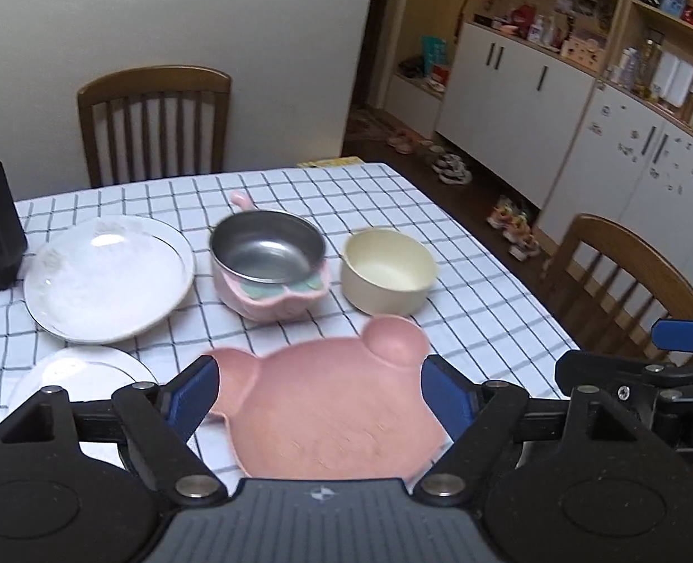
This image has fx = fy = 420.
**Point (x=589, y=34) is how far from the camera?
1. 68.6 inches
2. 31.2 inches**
1

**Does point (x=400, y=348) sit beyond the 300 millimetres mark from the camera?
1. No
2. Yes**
2

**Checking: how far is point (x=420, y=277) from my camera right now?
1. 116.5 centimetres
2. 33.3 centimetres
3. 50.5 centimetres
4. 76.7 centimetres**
3

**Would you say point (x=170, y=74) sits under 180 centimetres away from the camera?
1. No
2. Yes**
2

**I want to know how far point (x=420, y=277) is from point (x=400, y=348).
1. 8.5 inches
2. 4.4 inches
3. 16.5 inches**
2

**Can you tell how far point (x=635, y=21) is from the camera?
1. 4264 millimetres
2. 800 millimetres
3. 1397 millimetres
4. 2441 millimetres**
3

